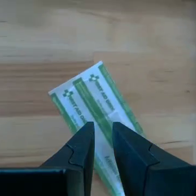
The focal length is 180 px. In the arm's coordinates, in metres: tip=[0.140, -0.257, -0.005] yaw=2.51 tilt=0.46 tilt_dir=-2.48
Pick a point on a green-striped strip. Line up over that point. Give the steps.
Green-striped strip: at (91, 103)
Spot straight below the gripper: (101, 127)
Gap right in the image: about -0.007 m
Gap up in the image: about 0.016 m
Image right, in the arm's axes = (cos(yaw), sin(yaw)) = (cos(2.51), sin(2.51)) = (-0.807, 0.590)
Image up, in the arm's axes = (-sin(yaw), cos(yaw)) = (-0.590, -0.807)
Move = gap right * image right + gap up * image up = -0.007 * (-0.807, 0.590) + 0.016 * (-0.590, -0.807) = (-0.004, -0.017) m
Goal = tip + move = (0.140, -0.257) + (-0.004, -0.017) = (0.136, -0.274) m
Length of the move = sqrt((-0.004)^2 + (-0.017)^2) = 0.017 m
Lined up to begin with (within 0.02 m)? 0.017 < 0.02, so yes
